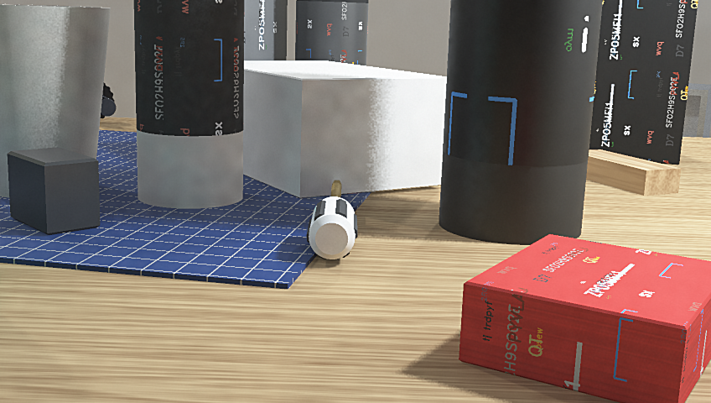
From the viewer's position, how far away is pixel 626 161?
0.597 meters

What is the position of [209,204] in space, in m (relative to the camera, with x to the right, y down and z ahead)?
(-0.081, 0.002, 0.482)

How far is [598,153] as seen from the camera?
2.066 ft

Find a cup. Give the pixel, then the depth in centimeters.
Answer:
[50, 79], 47.1 centimeters

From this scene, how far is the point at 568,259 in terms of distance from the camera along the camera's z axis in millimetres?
310

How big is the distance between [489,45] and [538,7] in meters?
0.029

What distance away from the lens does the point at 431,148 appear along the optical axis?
55.6cm

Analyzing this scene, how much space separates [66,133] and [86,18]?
64mm

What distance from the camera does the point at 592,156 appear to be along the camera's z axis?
61.3 centimetres

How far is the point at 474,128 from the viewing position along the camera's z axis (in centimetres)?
43.4

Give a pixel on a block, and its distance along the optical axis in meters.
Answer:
(632, 173), 0.577 meters

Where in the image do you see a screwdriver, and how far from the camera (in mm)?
[333, 226], 382 mm

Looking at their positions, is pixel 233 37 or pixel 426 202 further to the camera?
pixel 426 202

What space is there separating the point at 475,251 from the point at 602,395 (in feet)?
0.536

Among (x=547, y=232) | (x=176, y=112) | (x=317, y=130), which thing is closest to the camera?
(x=547, y=232)

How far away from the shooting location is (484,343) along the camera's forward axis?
0.281 metres

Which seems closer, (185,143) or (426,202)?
(185,143)

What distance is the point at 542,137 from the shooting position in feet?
1.392

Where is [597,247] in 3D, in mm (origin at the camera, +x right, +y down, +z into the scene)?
(91, 17, 328)

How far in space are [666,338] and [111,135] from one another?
0.571 m
